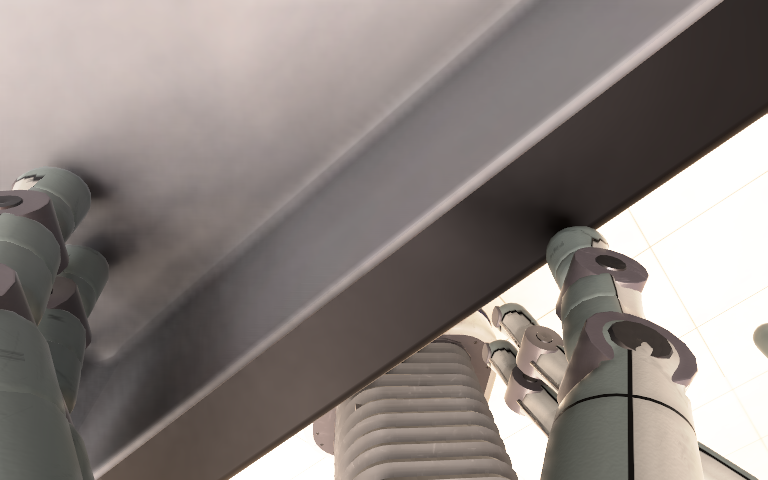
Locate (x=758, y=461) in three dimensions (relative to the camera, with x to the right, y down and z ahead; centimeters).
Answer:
(163.2, 96.5, 184.5)

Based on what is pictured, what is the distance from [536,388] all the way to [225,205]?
147 millimetres

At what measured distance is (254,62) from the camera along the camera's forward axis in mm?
109

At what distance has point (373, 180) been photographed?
0.10 metres

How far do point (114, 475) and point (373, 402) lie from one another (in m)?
0.64

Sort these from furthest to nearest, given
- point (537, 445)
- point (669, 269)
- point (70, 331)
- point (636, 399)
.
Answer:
point (537, 445), point (669, 269), point (70, 331), point (636, 399)

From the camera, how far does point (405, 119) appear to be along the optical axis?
114 millimetres

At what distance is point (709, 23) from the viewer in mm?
119

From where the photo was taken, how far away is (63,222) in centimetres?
9.8

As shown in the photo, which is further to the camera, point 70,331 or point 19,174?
point 19,174

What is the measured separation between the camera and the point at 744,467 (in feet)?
6.09

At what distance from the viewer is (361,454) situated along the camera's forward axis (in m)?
0.71

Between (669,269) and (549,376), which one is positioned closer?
(549,376)

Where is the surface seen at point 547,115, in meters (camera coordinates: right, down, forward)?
(0.026, -0.019, 0.066)

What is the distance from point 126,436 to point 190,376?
20mm

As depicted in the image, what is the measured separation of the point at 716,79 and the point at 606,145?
0.04 meters

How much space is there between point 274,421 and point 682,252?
1406mm

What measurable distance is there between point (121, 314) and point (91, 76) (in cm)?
7.6

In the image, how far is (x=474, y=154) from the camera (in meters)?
0.07

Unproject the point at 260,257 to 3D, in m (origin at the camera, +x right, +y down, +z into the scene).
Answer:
(-0.034, 0.005, 0.118)

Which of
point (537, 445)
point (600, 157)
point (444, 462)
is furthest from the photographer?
point (537, 445)

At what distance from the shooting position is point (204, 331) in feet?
0.35

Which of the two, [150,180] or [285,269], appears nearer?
[285,269]
